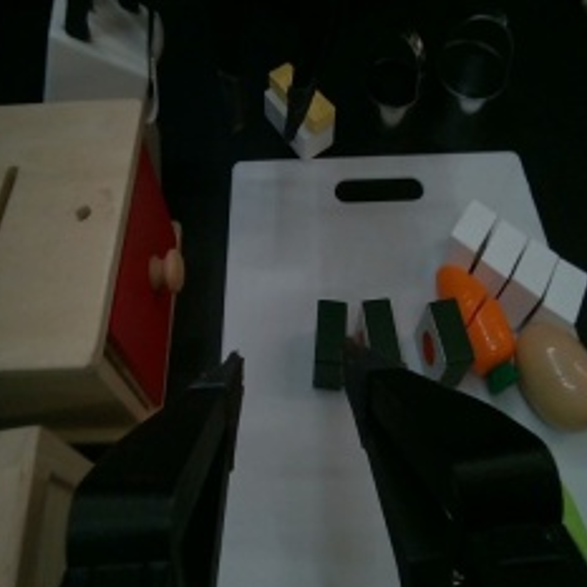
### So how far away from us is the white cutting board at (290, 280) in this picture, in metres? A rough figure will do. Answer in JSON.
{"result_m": 0.31}

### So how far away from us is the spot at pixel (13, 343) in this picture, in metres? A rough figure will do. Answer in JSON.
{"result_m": 0.19}

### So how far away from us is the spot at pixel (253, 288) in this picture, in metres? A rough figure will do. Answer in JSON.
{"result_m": 0.31}

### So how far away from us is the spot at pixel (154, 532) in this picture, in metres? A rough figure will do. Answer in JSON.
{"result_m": 0.07}

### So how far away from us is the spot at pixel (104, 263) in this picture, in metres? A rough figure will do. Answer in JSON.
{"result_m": 0.21}

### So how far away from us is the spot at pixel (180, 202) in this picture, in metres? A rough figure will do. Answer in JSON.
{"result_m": 0.35}

